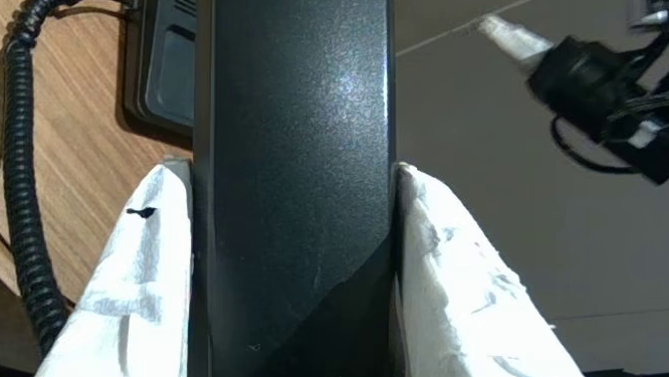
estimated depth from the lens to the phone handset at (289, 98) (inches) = 4
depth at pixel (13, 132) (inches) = 13
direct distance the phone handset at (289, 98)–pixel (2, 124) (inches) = 12
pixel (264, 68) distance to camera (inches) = 4
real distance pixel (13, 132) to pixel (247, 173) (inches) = 11
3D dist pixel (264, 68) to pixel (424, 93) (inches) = 44
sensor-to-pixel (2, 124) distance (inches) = 14
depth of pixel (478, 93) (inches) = 45
